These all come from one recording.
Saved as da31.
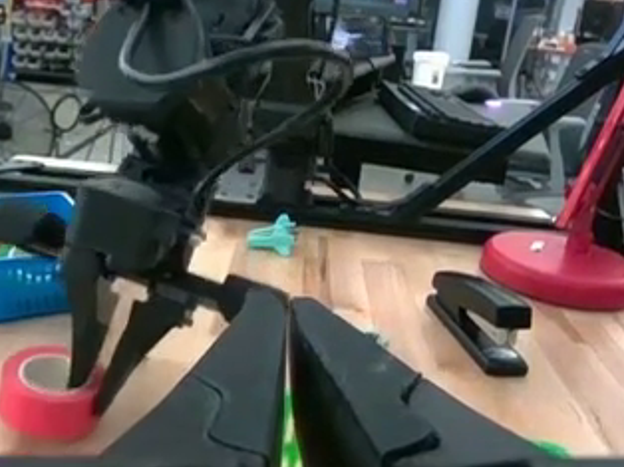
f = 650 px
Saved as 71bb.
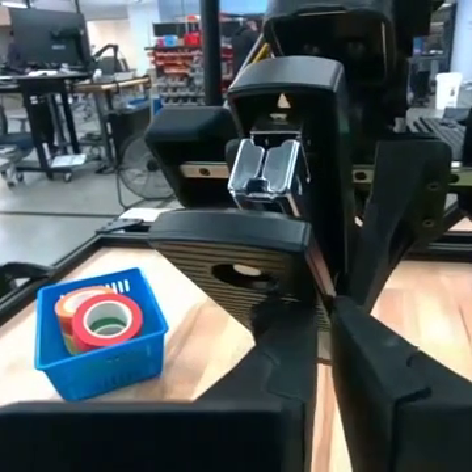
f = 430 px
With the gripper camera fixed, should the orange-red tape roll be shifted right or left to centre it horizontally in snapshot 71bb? right
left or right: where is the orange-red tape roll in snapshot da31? left
